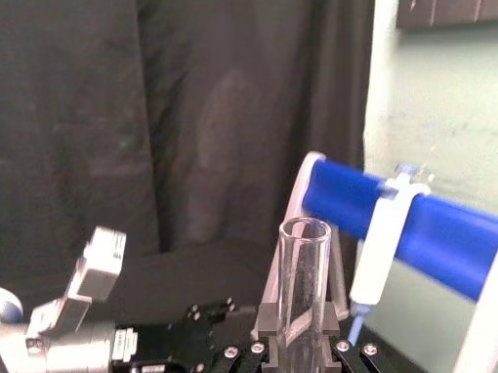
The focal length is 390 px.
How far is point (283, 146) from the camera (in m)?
0.857
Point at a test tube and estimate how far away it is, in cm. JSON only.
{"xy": [310, 247], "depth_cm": 12.9}
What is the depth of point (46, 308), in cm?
33.2
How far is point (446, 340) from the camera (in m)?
0.851
